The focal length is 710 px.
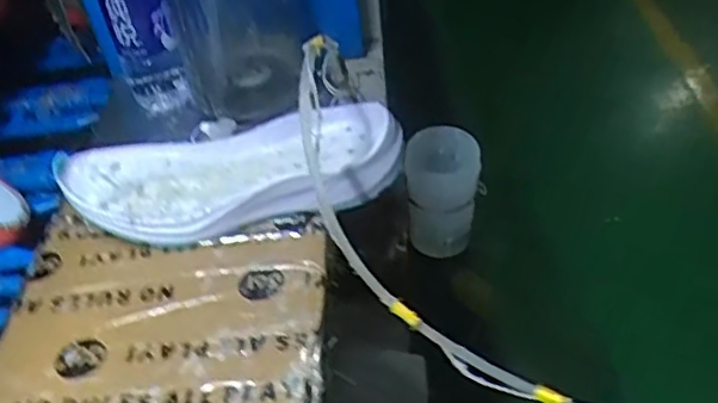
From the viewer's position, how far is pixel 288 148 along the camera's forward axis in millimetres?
602

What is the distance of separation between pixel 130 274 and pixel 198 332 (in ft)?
0.29

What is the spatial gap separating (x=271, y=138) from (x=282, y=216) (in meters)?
0.07

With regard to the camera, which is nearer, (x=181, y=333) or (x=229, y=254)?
(x=181, y=333)

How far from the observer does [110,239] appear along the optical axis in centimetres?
57.7

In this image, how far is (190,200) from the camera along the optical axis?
57.7 centimetres

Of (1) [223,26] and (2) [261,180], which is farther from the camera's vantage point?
(1) [223,26]

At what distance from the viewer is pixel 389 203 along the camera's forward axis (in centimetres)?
73.4

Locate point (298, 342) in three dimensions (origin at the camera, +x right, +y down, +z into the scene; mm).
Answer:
(-41, 97, 482)

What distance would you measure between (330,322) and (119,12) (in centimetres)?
63.6

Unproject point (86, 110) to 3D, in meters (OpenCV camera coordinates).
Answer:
(-0.311, -0.104, 0.804)

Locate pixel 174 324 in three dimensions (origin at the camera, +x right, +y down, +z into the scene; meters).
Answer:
(-0.132, 0.088, 0.505)

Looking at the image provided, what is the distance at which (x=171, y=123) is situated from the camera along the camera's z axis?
0.72m

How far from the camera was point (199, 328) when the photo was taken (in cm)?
50.0

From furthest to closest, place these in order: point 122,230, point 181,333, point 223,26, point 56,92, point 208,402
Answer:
1. point 56,92
2. point 223,26
3. point 122,230
4. point 181,333
5. point 208,402

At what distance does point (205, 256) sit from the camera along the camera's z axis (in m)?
0.55

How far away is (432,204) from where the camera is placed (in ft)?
2.36

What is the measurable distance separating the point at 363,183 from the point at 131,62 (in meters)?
0.29

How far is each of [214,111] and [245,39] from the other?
0.08m

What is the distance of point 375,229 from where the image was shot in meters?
0.78

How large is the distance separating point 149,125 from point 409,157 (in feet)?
0.89

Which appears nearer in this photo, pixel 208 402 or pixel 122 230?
pixel 208 402

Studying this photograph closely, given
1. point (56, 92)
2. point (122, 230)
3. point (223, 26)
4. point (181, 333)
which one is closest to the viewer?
point (181, 333)
